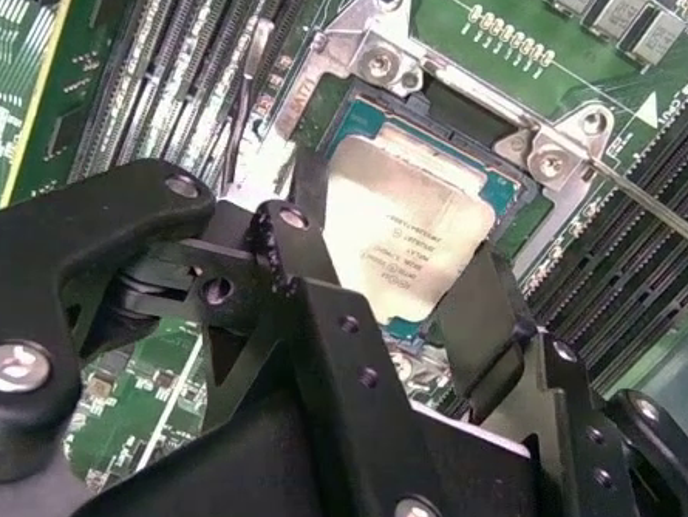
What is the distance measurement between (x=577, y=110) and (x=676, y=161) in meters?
0.028

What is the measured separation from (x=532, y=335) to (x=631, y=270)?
0.057m

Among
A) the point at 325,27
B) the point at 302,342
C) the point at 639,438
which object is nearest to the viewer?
the point at 302,342

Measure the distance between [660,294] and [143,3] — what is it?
14.9 cm

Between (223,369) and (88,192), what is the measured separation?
0.124ft

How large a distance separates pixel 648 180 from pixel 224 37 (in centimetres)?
10.5

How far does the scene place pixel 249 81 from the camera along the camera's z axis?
0.143m

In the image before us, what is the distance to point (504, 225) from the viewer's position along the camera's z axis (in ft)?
0.503

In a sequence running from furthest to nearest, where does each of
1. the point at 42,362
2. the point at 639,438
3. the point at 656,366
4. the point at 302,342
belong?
the point at 656,366, the point at 639,438, the point at 302,342, the point at 42,362

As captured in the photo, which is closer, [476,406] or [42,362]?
[42,362]

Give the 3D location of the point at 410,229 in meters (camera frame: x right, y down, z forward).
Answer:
(0.016, -0.007, 0.152)

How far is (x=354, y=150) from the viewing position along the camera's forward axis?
14.3cm

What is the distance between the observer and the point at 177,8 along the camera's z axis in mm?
136

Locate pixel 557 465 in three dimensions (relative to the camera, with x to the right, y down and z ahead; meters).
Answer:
(0.031, 0.030, 0.087)

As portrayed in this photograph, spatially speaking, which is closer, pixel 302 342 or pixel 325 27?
pixel 302 342

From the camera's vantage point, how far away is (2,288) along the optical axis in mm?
72

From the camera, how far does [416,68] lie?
0.452 feet

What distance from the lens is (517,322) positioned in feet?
0.400

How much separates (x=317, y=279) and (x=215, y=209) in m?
0.031

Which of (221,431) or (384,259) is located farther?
(384,259)

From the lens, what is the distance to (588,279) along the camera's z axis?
0.162 metres

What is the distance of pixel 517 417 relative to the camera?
0.106 metres

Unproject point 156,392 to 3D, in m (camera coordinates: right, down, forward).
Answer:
(-0.058, 0.042, 0.192)
